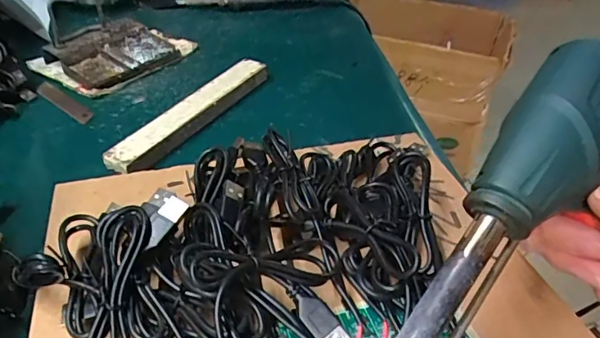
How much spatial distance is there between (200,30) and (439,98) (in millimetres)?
776

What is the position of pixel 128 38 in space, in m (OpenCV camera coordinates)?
(-0.198, -0.152, 0.562)

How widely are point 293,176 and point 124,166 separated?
6.35 inches

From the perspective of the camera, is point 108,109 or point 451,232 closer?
point 451,232

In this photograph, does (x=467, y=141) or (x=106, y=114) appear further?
(x=467, y=141)

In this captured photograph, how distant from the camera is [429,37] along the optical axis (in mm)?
1507

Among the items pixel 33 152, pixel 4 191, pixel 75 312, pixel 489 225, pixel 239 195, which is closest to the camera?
pixel 489 225

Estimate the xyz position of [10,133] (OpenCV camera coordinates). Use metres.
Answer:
(-0.262, -0.032, 0.431)

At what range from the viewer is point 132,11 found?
2.151 feet

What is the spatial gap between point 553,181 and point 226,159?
0.176 m

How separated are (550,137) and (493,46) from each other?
137.0cm

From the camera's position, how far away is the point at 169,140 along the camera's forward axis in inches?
16.09

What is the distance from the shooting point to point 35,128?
43.6 centimetres

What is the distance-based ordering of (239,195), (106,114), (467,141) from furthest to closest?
(467,141), (106,114), (239,195)

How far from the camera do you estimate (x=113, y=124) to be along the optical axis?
0.444m

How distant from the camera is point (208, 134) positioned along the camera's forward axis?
432 mm

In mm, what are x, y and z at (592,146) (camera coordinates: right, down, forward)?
(111, -9, 200)

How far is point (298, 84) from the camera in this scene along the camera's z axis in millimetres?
516

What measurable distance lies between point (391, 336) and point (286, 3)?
0.530 m

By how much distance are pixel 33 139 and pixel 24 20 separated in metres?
0.199

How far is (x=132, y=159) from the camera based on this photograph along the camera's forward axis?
37.3cm

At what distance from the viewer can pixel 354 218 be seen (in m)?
0.280

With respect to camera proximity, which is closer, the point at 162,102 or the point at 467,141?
the point at 162,102
